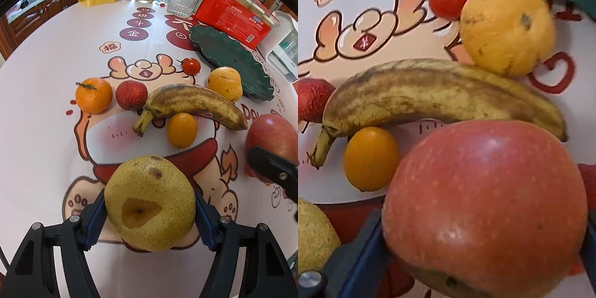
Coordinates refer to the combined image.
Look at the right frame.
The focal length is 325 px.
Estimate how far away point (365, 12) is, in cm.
23.9
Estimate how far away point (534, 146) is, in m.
0.098
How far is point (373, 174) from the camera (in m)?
0.170
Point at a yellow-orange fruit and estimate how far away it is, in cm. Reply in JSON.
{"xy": [508, 27], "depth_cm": 15.5}
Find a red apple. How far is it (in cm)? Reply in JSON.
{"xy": [484, 212], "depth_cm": 8.5}
